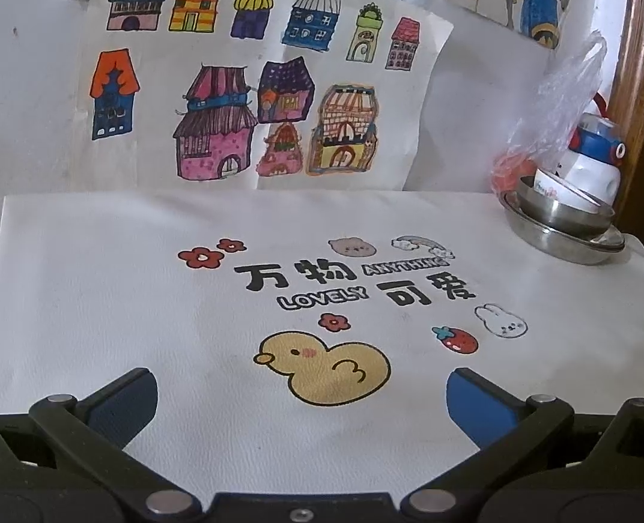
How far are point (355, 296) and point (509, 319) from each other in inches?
4.68

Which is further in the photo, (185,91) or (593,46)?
(593,46)

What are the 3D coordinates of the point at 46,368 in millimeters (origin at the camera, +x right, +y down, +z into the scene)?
(-135, 53, 186)

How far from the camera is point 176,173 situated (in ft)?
1.344

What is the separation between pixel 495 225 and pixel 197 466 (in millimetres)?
435

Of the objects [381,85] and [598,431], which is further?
[381,85]

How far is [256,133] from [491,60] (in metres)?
0.337

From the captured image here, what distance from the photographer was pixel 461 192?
1.920 feet

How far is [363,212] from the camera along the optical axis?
1.483 ft

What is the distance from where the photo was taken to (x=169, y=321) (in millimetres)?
243

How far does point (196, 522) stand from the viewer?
0.174ft

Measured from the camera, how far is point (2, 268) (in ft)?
0.812

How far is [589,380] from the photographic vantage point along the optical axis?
258mm

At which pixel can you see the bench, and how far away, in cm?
(87,283), 25.6 cm

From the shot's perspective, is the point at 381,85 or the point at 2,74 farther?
the point at 381,85

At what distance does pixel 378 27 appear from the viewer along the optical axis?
431 mm

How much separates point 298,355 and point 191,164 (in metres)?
0.254

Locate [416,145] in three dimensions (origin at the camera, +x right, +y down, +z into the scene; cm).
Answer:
(11.4, -14.0, 52.3)
